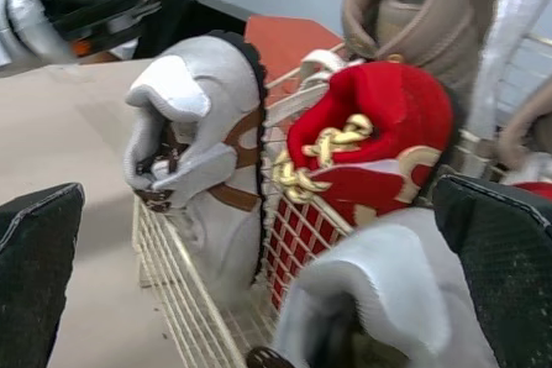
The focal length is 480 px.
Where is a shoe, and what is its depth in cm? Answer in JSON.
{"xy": [194, 148], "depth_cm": 23.7}
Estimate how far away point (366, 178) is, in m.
0.225
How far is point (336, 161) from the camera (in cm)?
22.7
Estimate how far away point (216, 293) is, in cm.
30.1
